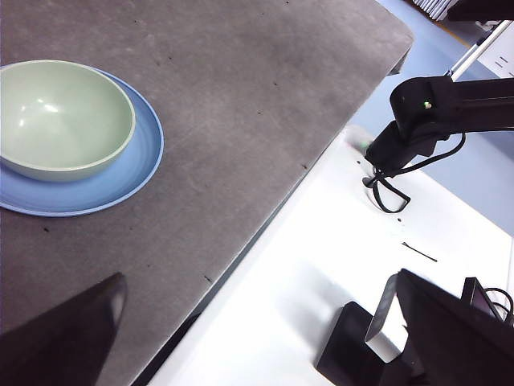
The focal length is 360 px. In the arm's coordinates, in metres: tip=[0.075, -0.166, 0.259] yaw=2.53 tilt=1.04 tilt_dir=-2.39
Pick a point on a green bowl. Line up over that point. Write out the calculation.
Green bowl: at (63, 117)
Going straight down, the gripper lands: below the image
Error right in the image ≈ -0.157 m
Error up in the image ≈ 0.260 m
Image right, in the arm's axes = (cos(yaw), sin(yaw)) = (cos(2.53), sin(2.53)) = (-0.819, 0.574)
Image up, in the arm's axes = (-sin(yaw), cos(yaw)) = (-0.574, -0.819)
Move = error right · image right + error up · image up = -0.157 · (-0.819, 0.574) + 0.260 · (-0.574, -0.819) = (-0.021, -0.303) m
Target = tip + move = (0.075, -0.166) + (-0.021, -0.303) = (0.054, -0.469) m
Distance to move = √((-0.021)² + (-0.303)²) = 0.304 m
Lined up before the move (within 0.02 m)? 0.304 ≥ 0.02, so no
